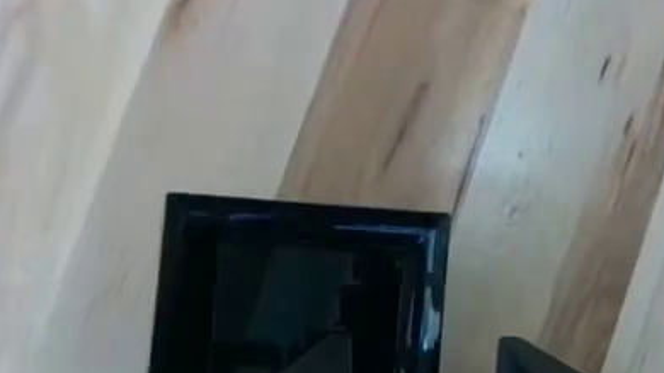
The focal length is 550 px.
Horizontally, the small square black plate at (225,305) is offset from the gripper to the left.
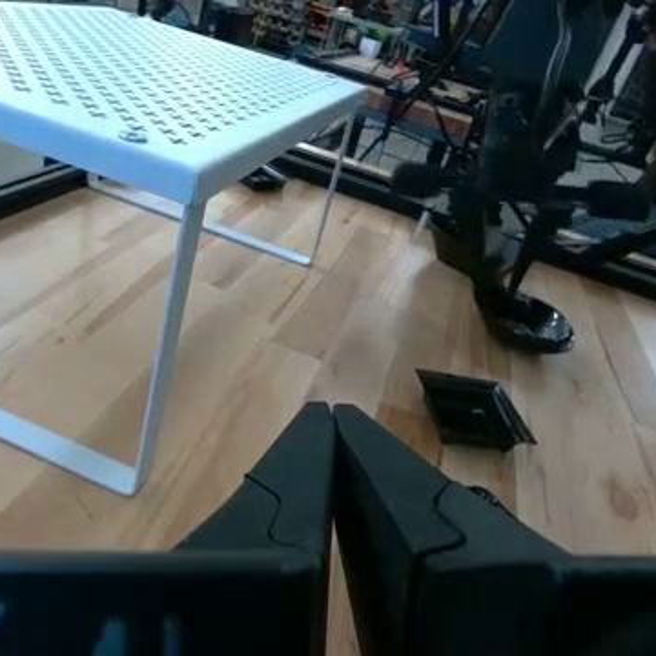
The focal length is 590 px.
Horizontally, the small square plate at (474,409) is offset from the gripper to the right.
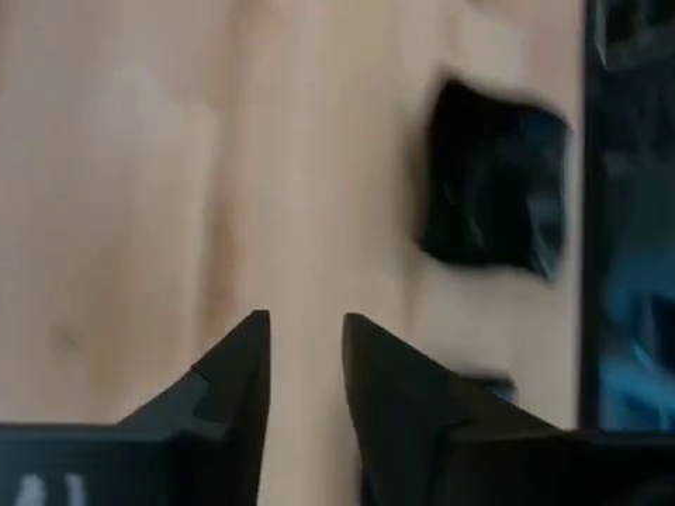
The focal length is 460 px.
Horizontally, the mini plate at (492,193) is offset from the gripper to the right.
